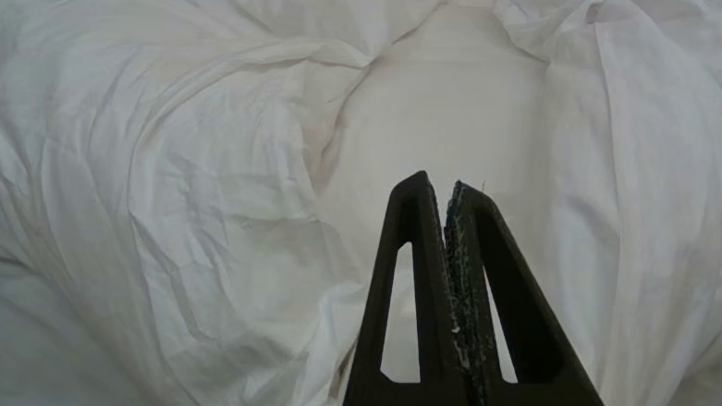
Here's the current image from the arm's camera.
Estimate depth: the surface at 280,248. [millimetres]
337 millimetres
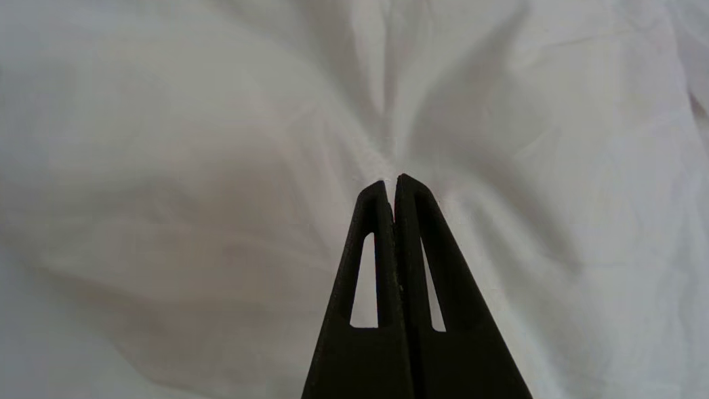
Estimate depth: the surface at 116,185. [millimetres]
159 millimetres
